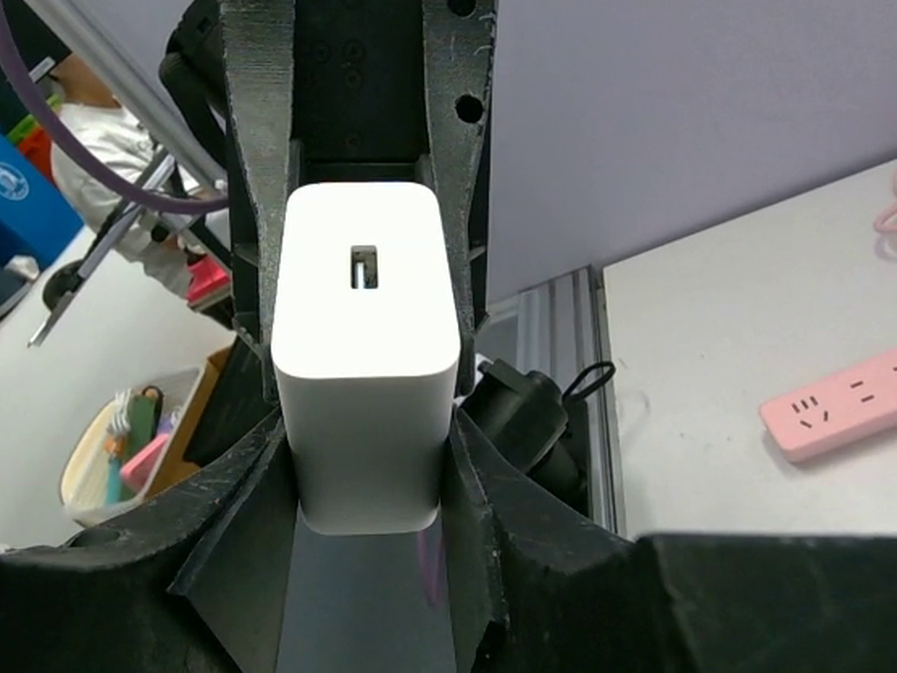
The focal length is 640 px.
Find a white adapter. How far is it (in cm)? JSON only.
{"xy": [365, 351], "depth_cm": 10.3}
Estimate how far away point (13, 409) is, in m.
1.85
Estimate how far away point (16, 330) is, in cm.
233.7
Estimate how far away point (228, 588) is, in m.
0.08
